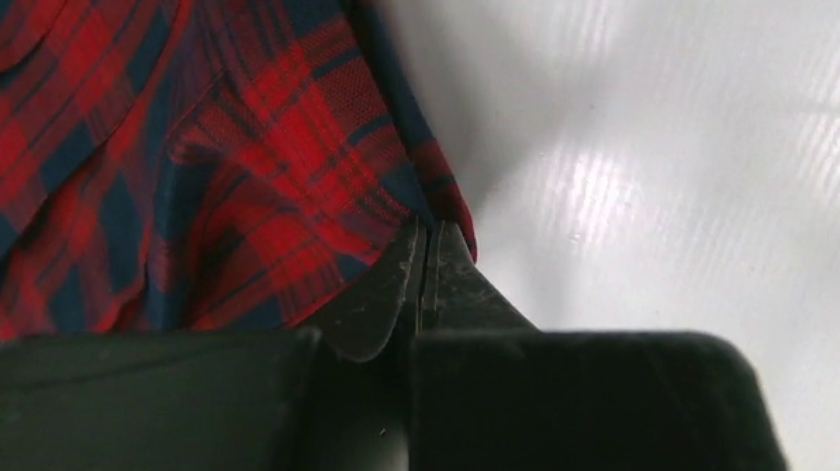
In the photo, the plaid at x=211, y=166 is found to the left of the gripper.
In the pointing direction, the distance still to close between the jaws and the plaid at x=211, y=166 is 59 mm.
